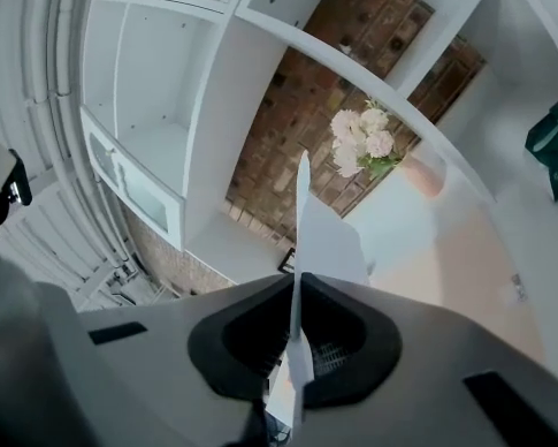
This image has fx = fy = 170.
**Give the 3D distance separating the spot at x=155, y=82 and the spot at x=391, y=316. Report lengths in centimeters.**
71.2 centimeters.

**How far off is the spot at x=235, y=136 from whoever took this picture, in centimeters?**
44.9 centimeters.

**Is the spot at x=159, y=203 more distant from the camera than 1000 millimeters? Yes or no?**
No.

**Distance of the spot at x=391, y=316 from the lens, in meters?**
0.061 meters.

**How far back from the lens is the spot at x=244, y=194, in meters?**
0.785 meters.

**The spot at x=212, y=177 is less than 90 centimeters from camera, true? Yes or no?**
Yes.

